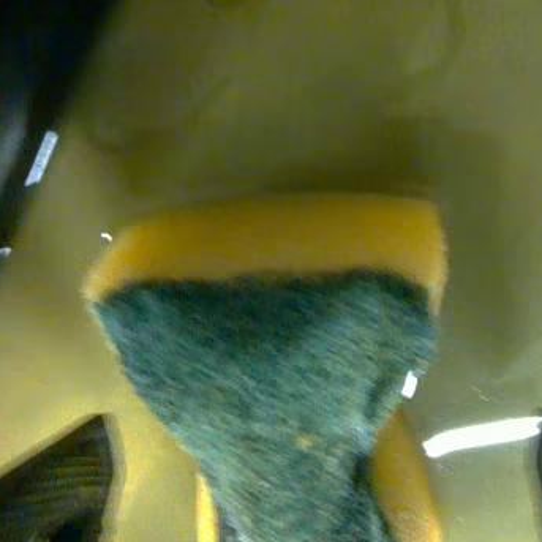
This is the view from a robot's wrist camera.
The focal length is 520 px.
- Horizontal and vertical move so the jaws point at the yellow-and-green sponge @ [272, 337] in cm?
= 0.7 to the left, 2.7 up
